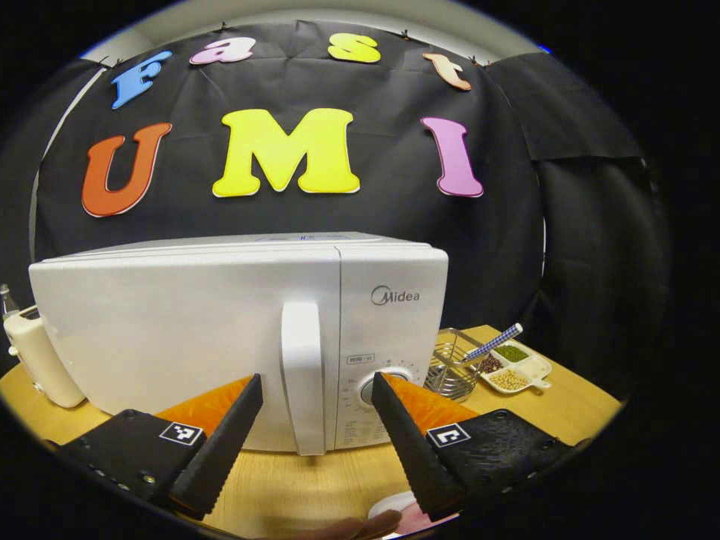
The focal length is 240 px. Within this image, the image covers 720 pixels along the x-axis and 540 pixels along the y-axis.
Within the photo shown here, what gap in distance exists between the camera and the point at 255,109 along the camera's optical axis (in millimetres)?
439

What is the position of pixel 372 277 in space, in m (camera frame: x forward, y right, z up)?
(0.139, 0.007, -0.005)

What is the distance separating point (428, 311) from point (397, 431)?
0.09 metres

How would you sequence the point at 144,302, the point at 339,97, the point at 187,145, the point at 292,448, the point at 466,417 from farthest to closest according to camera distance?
the point at 339,97 > the point at 187,145 > the point at 292,448 > the point at 144,302 > the point at 466,417

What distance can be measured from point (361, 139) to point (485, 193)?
0.42m

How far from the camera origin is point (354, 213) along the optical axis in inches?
21.08

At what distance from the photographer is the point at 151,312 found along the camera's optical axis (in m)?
0.11

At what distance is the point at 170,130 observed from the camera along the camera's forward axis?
14.30 inches

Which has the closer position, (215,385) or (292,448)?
(215,385)

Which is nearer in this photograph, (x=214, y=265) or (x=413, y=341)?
(x=214, y=265)

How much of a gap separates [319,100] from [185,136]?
0.37 meters

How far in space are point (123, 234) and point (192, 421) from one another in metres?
0.59

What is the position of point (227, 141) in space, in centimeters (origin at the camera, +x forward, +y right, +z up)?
(42.9, -30.1, 35.5)

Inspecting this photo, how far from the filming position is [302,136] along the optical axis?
0.49 meters

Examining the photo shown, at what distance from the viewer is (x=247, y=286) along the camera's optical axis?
12.4 centimetres

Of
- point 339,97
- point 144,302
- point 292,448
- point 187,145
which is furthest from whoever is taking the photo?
point 339,97

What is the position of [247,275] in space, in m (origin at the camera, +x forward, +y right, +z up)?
(0.123, -0.063, -0.004)

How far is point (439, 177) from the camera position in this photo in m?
0.58

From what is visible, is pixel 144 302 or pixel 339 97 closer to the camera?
pixel 144 302

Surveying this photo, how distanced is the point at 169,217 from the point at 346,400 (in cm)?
54.2

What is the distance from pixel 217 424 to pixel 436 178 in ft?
2.22

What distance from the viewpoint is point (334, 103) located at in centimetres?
50.0

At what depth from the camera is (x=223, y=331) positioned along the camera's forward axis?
12.5 centimetres
